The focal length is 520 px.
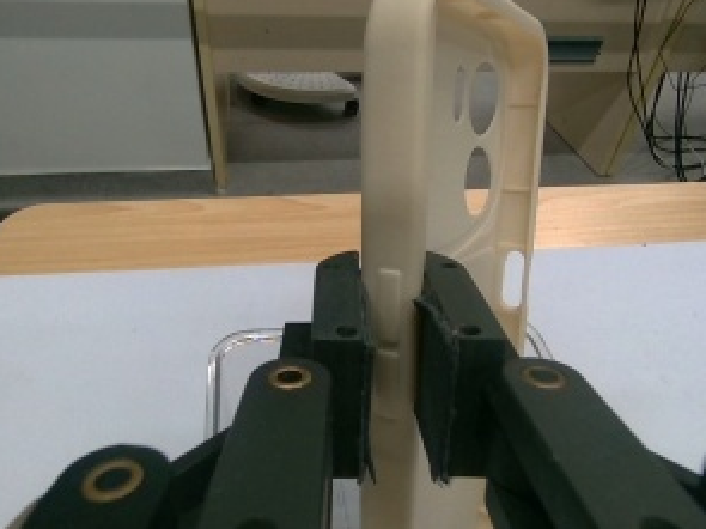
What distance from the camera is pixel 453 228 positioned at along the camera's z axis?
13.2 cm

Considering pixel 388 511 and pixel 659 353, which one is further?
pixel 659 353

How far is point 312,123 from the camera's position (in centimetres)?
175.2

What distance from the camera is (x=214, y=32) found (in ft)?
3.883

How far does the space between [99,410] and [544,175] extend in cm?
163.8

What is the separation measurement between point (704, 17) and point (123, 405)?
163.3 centimetres

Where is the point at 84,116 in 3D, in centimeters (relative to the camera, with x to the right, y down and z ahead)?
(-64.8, -35.9, 122.6)

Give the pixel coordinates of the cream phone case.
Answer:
(448, 180)

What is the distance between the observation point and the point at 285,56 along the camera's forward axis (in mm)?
1251

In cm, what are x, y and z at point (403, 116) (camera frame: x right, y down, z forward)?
(0.7, -2.2, 7.7)

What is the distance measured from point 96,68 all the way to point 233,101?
0.715m

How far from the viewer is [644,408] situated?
0.767 feet

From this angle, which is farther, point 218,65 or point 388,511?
point 218,65

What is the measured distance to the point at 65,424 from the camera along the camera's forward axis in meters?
0.206

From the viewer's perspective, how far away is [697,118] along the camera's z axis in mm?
1568

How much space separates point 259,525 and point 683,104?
182.1cm

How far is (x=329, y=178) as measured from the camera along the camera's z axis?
150.5 centimetres

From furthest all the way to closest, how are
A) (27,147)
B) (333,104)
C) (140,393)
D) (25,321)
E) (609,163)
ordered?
(333,104), (609,163), (27,147), (25,321), (140,393)
